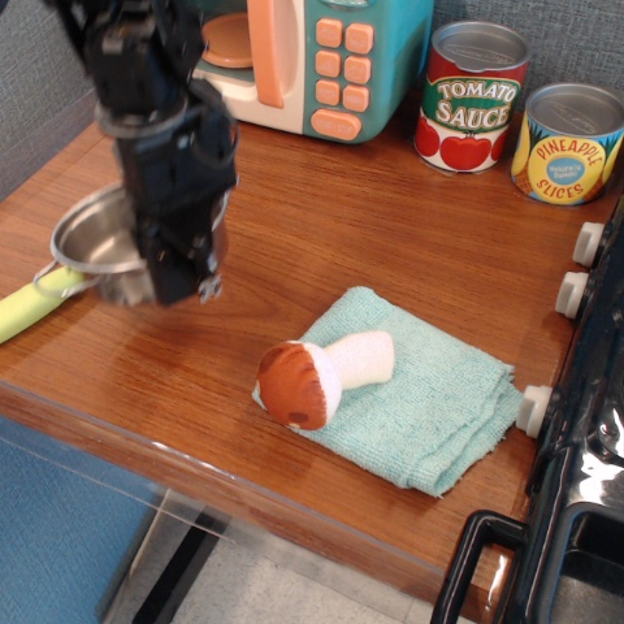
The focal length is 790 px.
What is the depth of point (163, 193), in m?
0.363
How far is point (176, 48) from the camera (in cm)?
31.9
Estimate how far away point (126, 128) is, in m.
0.335
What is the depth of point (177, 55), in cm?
32.1
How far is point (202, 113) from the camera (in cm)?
34.7
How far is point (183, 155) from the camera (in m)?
0.356
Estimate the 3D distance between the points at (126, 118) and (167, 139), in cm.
1.9
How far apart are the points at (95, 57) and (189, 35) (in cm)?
4.0
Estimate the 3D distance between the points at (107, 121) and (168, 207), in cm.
4.9
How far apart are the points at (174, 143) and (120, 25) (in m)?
0.053
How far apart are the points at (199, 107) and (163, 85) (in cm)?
2.2
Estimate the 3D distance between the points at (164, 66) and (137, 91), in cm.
1.5
